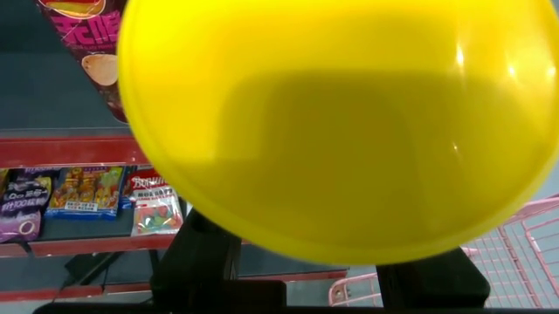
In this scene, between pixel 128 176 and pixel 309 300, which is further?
pixel 309 300

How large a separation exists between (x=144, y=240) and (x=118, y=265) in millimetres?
454

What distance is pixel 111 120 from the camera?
343 millimetres

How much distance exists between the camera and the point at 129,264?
1.023 meters

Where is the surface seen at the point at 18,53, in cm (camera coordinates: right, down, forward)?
(-37.3, -15.4, 40.0)

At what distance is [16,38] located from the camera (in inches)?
16.38

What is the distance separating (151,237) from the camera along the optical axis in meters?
0.690

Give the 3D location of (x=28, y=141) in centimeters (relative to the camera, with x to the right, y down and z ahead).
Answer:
(-29.1, -2.3, 32.5)

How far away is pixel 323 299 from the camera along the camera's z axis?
1118 mm

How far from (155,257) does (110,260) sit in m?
0.153

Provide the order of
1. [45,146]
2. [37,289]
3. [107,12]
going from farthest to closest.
1. [37,289]
2. [45,146]
3. [107,12]

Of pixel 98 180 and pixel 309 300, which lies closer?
pixel 98 180

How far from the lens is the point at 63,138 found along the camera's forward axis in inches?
12.95

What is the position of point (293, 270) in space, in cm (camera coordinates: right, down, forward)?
(4.4, 40.1, 104.5)

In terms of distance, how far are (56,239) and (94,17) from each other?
0.658m

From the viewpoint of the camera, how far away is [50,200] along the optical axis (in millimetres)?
695

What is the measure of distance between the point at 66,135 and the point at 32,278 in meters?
0.967

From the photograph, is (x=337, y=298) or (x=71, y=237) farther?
(x=337, y=298)

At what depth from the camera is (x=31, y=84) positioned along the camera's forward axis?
371mm

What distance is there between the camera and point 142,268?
3.344 ft

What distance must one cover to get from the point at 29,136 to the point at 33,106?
49 millimetres

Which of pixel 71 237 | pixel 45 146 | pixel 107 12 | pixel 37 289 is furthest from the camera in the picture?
pixel 37 289

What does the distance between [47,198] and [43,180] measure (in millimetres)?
56
